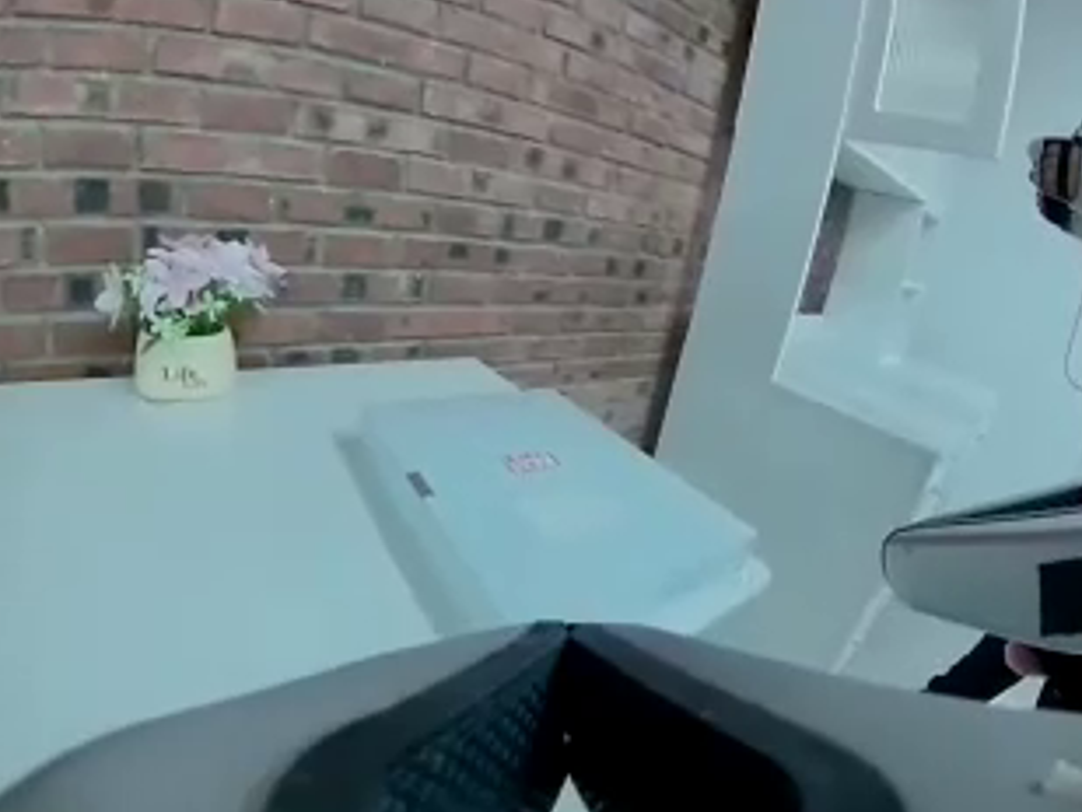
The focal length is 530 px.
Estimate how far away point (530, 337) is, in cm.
100.2
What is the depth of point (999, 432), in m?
1.470
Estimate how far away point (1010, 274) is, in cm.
142.8
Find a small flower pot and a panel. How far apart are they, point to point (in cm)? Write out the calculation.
Small flower pot: at (183, 327), depth ≈ 50.3 cm
Panel: at (551, 512), depth ≈ 40.1 cm
Gap across the image ≈ 42.8 cm
Depth gap = 50.3 - 40.1 = 10.2 cm
Straight-line distance = sqrt(gap across the image^2 + depth gap^2) = sqrt(42.8^2 + 10.2^2) = 44.0 cm
